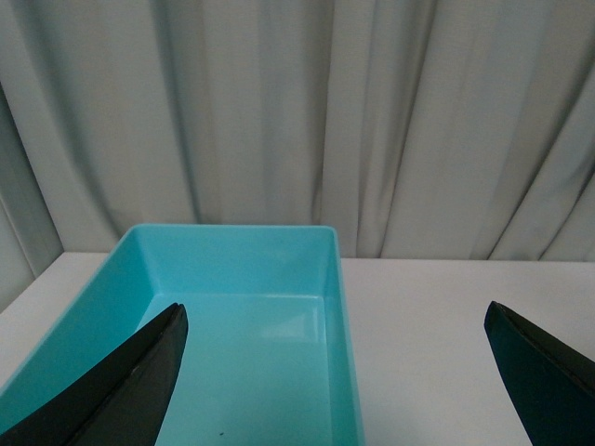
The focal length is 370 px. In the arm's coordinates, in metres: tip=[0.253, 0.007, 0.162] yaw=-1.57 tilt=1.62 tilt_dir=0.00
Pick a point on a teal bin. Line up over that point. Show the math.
Teal bin: at (346, 353)
Going straight down, the gripper lands: below the picture
Error right in the picture ~ 0.031 m
Error up in the picture ~ 0.121 m
Picture right, in the arm's axes = (cos(yaw), sin(yaw)) = (cos(-1.57), sin(-1.57)) = (0.001, -1.000)
Picture up, in the arm's axes = (-sin(yaw), cos(yaw)) = (1.000, 0.001)
Move = error right * picture right + error up * picture up = 0.031 * (0.001, -1.000) + 0.121 * (1.000, 0.001) = (0.121, -0.031) m
New position = tip + move = (0.253, 0.007) + (0.121, -0.031) = (0.374, -0.024) m
Distance to move = sqrt(0.121**2 + (-0.031)**2) = 0.125 m
Lined up to begin with (within 0.02 m)? 0.125 >= 0.02, so no
